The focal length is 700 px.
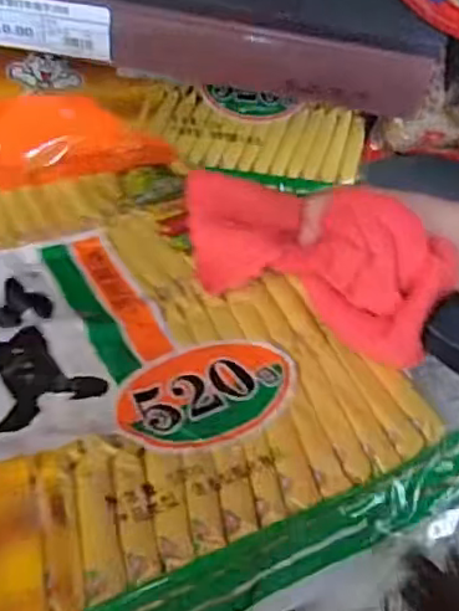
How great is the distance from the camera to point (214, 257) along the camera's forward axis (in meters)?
0.454

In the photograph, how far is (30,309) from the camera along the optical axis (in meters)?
0.409

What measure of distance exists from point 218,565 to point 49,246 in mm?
236

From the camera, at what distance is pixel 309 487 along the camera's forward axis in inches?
13.61

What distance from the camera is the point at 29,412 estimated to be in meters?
0.357

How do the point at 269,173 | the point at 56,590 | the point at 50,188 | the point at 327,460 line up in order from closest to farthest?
the point at 56,590 → the point at 327,460 → the point at 50,188 → the point at 269,173

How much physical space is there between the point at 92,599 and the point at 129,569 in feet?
0.061

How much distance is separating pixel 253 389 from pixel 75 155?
0.250m

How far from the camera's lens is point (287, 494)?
341mm

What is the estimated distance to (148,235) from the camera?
0.480 m

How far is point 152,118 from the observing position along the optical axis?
0.651 meters

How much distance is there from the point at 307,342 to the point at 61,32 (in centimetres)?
24.1

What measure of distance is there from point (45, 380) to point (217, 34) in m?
0.243

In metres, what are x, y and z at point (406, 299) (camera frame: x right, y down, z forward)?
(0.096, -0.004, 0.385)

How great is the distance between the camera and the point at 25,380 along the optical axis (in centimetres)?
36.9

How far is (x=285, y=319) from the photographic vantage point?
17.04 inches

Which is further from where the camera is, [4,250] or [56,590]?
[4,250]

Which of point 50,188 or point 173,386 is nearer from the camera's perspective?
point 173,386

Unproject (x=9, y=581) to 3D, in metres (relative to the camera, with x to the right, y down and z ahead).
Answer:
(-0.083, 0.103, 0.282)

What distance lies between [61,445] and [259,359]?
118 mm

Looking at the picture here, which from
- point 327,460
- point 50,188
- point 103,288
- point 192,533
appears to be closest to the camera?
point 192,533

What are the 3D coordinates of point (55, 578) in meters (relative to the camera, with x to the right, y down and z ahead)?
(-0.067, 0.104, 0.288)

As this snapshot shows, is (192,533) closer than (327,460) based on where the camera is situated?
Yes
